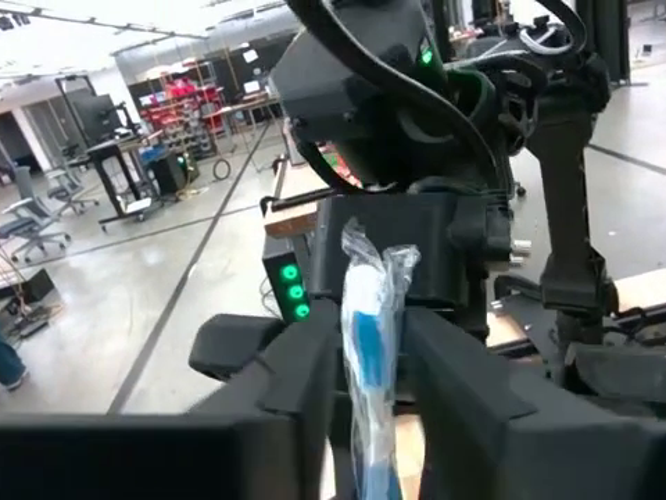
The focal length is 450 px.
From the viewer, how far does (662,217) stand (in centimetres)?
269.2

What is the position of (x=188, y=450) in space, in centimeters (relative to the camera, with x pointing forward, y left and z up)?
(3.4, 1.1, -1.5)

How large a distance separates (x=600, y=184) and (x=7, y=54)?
607.5cm

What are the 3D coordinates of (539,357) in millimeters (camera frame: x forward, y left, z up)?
(658, -304, -159)

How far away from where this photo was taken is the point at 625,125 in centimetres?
433.8

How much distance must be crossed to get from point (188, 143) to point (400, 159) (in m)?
6.61

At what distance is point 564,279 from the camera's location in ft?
1.89

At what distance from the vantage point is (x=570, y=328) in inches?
24.59

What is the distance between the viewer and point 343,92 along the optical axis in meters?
0.17

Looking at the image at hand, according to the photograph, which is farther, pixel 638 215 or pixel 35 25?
pixel 35 25

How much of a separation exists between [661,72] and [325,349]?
6.79 metres

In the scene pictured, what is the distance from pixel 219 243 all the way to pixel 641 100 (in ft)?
15.61

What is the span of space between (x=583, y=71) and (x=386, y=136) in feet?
1.05

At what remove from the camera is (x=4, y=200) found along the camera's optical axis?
5.24m

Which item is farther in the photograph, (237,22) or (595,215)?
(237,22)

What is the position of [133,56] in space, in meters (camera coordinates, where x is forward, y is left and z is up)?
(5.612, 2.490, 2.420)

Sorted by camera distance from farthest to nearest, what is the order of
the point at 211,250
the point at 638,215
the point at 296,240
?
1. the point at 211,250
2. the point at 638,215
3. the point at 296,240

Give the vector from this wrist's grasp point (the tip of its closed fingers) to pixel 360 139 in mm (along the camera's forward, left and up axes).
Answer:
(74, 0, 65)

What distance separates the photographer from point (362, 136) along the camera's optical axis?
18.1 cm

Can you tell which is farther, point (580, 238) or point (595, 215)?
point (595, 215)

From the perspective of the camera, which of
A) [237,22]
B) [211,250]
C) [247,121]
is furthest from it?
[247,121]

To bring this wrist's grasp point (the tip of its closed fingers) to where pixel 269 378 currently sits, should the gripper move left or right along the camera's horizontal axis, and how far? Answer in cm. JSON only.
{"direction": "left", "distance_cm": 2.0}

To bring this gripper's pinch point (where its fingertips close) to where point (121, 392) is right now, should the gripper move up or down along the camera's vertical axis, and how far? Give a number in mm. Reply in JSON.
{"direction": "down", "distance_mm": 739}

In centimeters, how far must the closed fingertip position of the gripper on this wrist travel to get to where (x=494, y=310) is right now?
74.1

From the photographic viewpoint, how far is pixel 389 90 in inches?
6.24

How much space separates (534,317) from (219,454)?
0.78 metres

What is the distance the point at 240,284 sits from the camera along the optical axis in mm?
3263
